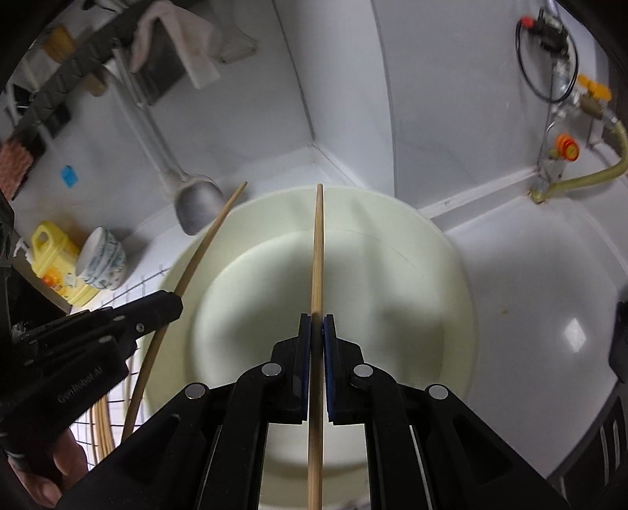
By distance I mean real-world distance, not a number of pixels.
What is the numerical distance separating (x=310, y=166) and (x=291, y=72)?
18.6 centimetres

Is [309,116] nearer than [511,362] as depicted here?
No

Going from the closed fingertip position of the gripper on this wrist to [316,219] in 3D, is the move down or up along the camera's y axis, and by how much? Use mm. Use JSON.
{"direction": "up", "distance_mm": 72}

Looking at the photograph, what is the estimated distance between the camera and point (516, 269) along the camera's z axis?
8.43 inches

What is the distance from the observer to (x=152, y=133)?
0.948 feet

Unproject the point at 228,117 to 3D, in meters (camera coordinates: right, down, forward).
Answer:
(-0.146, -0.251, 0.330)

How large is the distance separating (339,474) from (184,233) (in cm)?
43.8

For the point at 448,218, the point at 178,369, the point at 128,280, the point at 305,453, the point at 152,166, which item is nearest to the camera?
the point at 305,453

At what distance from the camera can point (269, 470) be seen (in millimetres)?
139

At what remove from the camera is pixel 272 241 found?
0.29m

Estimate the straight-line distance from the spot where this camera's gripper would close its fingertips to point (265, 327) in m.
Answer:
0.11

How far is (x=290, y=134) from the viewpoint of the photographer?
391 mm

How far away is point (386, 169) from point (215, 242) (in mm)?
201

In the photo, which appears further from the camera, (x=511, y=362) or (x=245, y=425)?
(x=511, y=362)

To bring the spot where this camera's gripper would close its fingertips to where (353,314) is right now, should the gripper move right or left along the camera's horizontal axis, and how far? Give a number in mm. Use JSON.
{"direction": "right", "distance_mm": 33}

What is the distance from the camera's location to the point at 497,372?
0.16 meters

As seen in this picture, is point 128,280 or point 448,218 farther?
point 128,280

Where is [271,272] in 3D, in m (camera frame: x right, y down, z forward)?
(-0.048, 0.005, 0.263)

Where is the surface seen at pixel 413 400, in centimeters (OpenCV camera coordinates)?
(3.3, 4.5, 6.8)

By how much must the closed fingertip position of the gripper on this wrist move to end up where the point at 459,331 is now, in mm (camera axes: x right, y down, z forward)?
(104, 11, 21)

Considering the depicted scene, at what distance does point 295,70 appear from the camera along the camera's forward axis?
0.30 meters

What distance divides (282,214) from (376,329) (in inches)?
6.43

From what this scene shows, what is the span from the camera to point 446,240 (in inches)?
6.66

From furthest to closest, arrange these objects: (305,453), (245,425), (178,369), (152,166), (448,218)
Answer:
(152,166)
(448,218)
(178,369)
(305,453)
(245,425)

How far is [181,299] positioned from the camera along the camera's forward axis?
0.14 meters

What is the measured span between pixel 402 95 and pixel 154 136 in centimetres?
37.9

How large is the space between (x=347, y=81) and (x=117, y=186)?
0.43m
